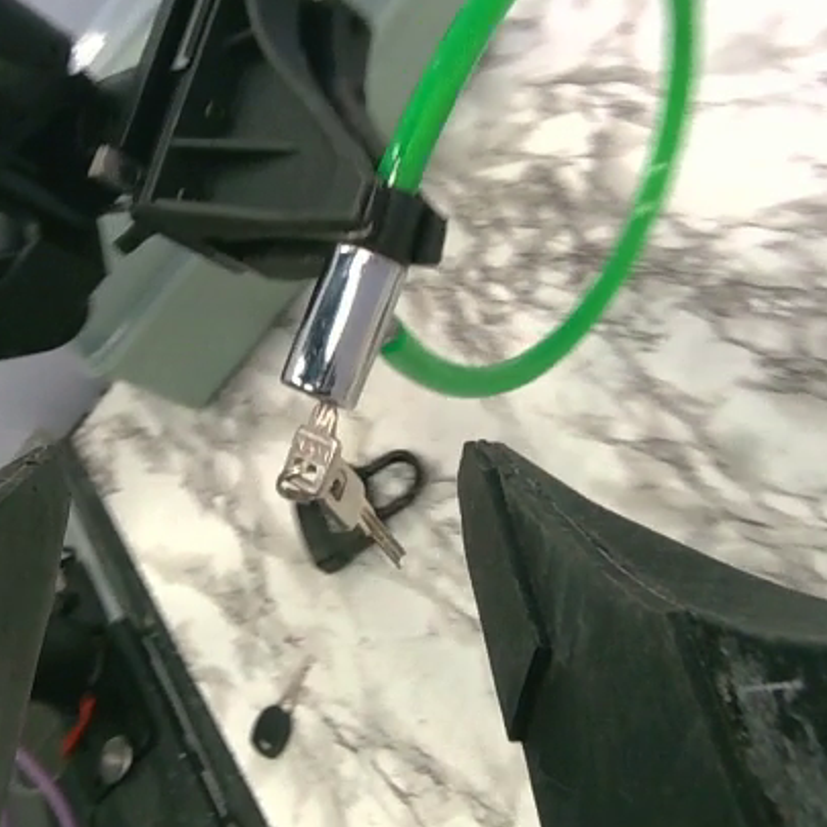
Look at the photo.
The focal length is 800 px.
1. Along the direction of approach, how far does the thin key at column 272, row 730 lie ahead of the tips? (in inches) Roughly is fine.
2 in.
